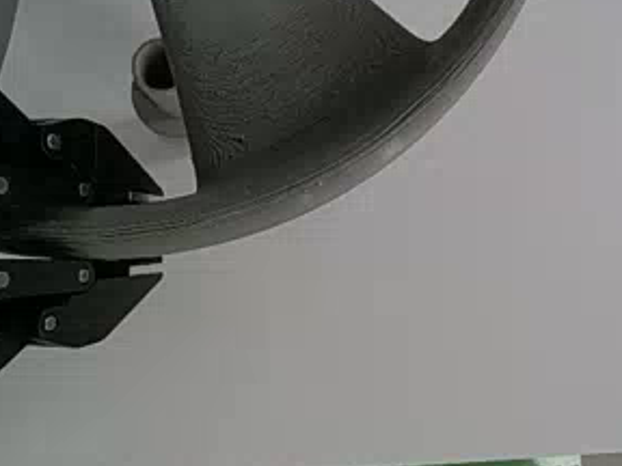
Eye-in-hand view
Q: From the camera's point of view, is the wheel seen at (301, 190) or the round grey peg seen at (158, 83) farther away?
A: round grey peg
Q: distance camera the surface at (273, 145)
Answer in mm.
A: 138
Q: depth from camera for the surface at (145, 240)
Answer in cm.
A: 12.2
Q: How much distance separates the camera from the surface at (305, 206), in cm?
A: 12.4
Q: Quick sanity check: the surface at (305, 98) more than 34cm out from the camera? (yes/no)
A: no
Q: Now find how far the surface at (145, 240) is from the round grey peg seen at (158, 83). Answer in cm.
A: 22.5
